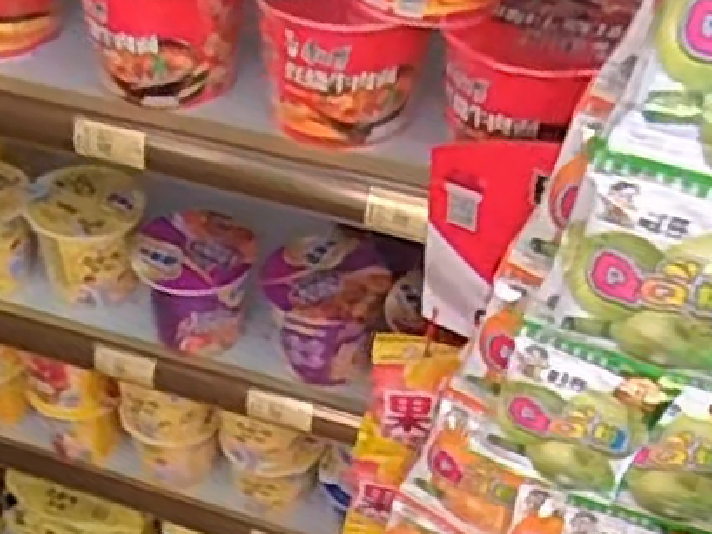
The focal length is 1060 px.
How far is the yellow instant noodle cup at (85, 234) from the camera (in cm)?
100.6
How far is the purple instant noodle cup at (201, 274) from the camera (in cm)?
95.8
